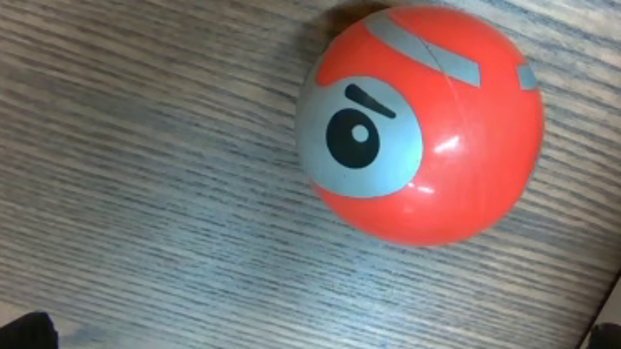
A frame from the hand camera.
### To pick up the orange toy, how wide is it across (cm)? Return JSON.
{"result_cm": 5.3}

### How far does the orange toy lie from the point of view of this shot (cm)? Return JSON.
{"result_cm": 10.7}

